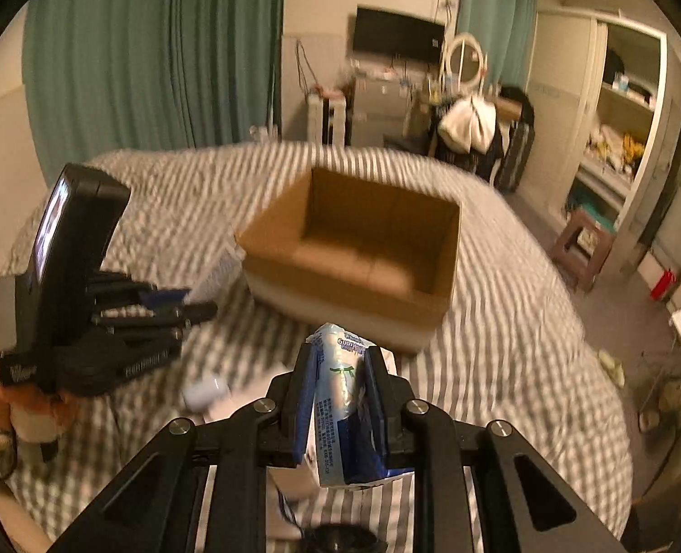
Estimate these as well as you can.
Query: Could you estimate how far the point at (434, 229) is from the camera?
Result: approx. 39.1 centimeters
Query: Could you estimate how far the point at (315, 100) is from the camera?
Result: approx. 172.2 centimeters
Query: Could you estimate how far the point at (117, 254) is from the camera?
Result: approx. 38.2 centimeters
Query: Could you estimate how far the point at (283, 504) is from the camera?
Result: approx. 18.6 centimeters
